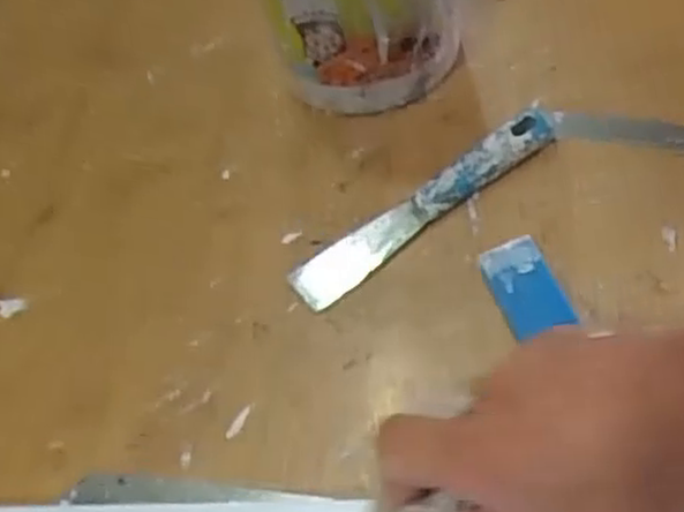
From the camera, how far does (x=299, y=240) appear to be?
40.8cm

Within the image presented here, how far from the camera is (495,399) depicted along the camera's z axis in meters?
0.268

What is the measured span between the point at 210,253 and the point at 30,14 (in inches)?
8.43

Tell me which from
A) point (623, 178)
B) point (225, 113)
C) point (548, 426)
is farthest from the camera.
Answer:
point (225, 113)

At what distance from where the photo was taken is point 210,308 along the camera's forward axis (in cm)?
39.5

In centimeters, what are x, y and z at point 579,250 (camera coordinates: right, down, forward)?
(10.4, -0.2, 37.2)

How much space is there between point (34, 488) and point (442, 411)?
0.508 ft

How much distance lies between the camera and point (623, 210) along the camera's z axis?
38.0 cm

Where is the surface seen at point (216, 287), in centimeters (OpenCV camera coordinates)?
(-5.3, 1.3, 40.1)

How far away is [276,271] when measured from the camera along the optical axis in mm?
399

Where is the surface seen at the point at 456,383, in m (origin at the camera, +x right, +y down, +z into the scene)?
(0.045, 0.050, 0.345)

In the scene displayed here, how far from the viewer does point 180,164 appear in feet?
1.474

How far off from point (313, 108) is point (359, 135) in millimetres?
33

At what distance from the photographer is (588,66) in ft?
1.415

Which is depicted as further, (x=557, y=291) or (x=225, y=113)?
(x=225, y=113)

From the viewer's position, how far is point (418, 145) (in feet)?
1.389

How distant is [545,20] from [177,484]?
29.4 centimetres

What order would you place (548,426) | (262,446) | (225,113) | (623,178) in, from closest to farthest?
1. (548,426)
2. (262,446)
3. (623,178)
4. (225,113)

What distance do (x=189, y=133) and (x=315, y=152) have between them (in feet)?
0.221

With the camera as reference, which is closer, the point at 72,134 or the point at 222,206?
the point at 222,206

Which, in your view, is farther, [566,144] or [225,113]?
[225,113]

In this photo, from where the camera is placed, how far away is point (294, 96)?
456 mm

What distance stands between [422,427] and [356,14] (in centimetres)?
19.4
